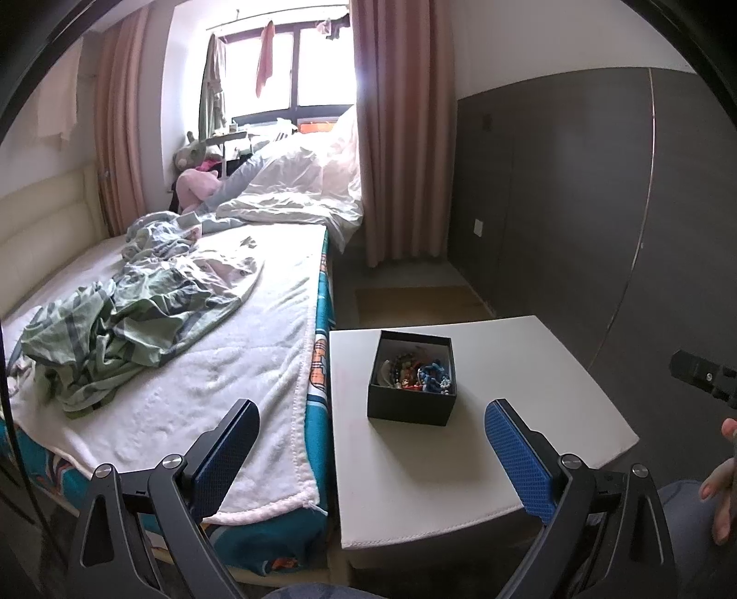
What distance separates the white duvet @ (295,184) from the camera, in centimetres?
Around 146 cm.
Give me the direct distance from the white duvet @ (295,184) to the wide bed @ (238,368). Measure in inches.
Looks like 54 in.
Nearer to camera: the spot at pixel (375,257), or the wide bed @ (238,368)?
Closer: the wide bed @ (238,368)
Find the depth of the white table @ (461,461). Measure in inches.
Looks like 11 in.
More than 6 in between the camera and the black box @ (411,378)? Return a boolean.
True
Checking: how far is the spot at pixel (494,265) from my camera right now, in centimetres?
134 cm.
